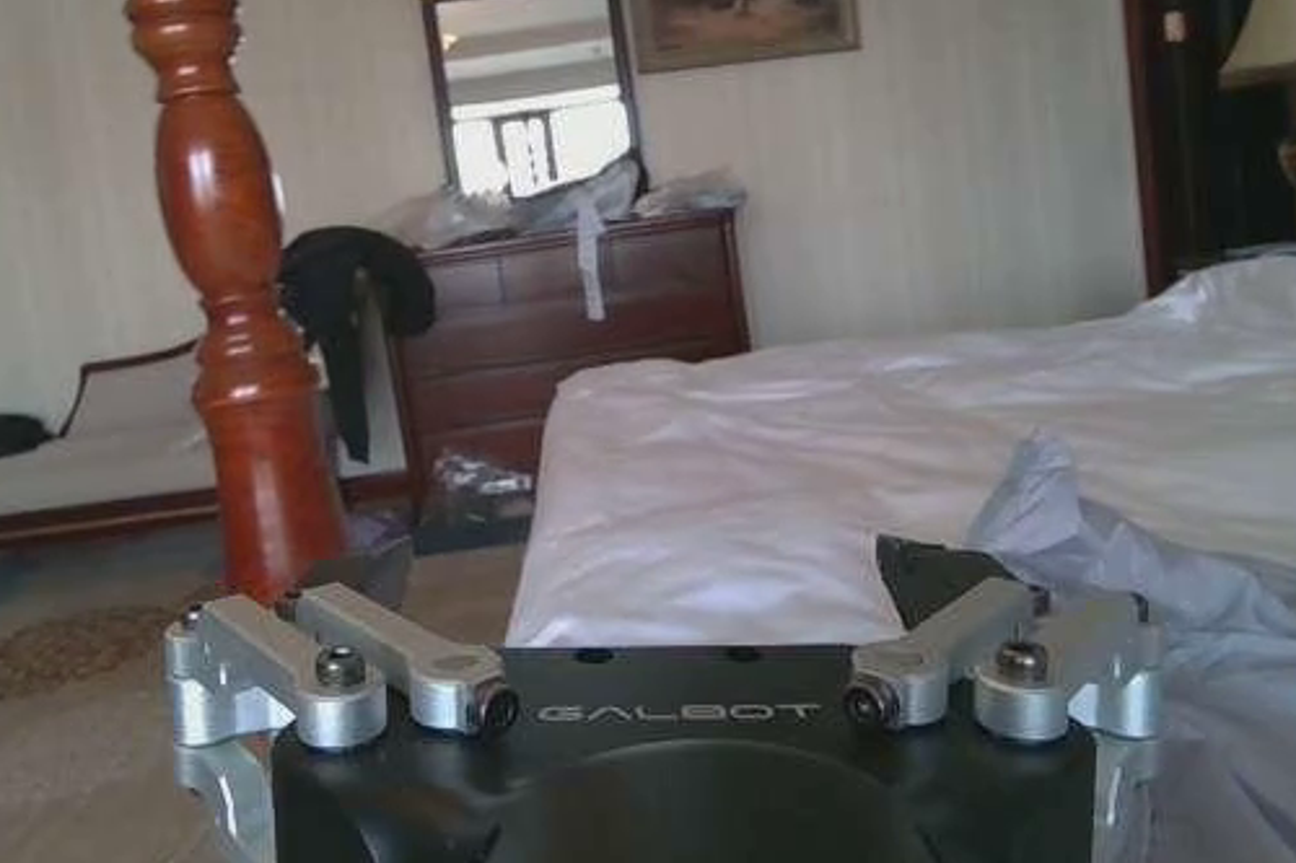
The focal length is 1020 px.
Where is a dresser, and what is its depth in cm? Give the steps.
Pixel: (475, 382)
Opposite edges: (395, 381), (745, 323)
Size in pixels = sqrt((745 - 395)^2 + (381 - 323)^2) = 355 px
Physical size ≈ 115.5 cm
Depth = focal length * physical size / size in pixels = 1020 * 115.5 / 355 = 331.9 cm
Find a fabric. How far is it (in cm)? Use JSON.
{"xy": [320, 270], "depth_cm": 296.3}
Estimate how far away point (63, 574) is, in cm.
331.5
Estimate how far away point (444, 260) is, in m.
3.288
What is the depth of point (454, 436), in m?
3.346
